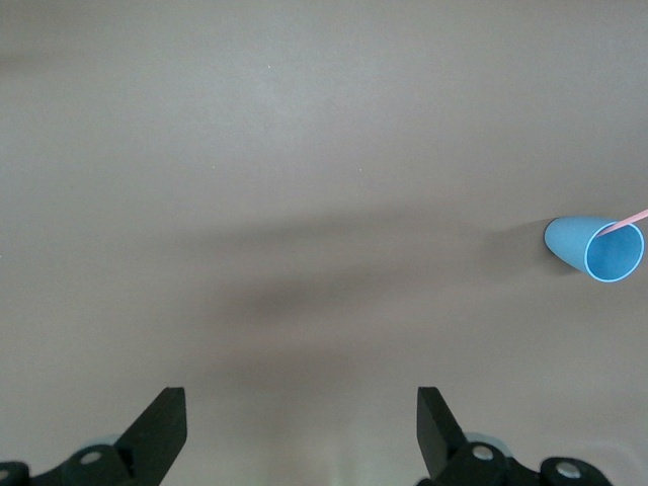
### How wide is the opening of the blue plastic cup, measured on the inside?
Roughly 67mm

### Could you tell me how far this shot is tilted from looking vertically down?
Roughly 16 deg

